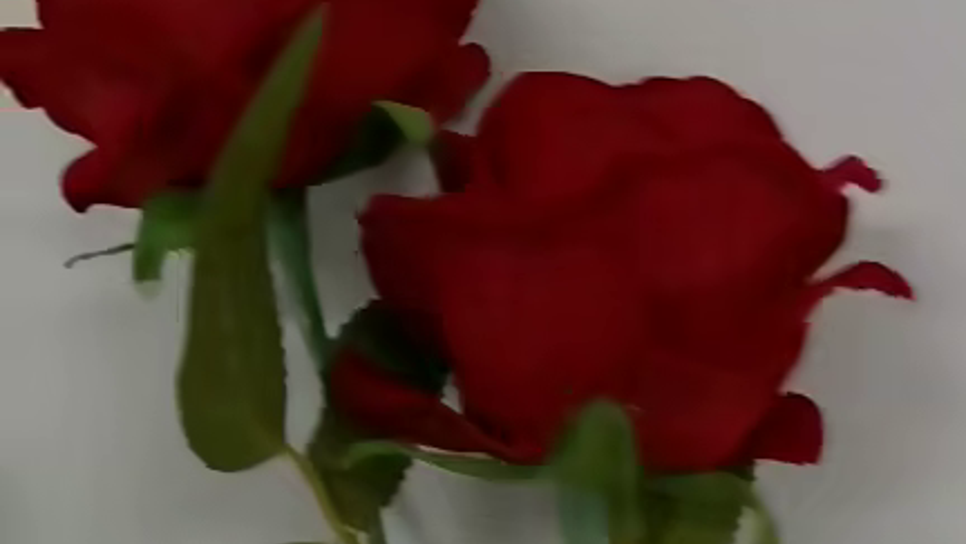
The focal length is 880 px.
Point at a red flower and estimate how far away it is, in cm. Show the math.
Location: (683, 260)
Endpoints: (616, 398), (635, 85)
Span in pixels = sqrt((635 - 616)**2 + (398 - 85)**2) = 314 px
Actual span ~ 4.5 cm
Depth = focal length * actual span / span in pixels = 880 * 4.5 / 314 = 12.6 cm
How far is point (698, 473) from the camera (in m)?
0.134
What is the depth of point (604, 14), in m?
0.188
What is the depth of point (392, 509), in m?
0.201
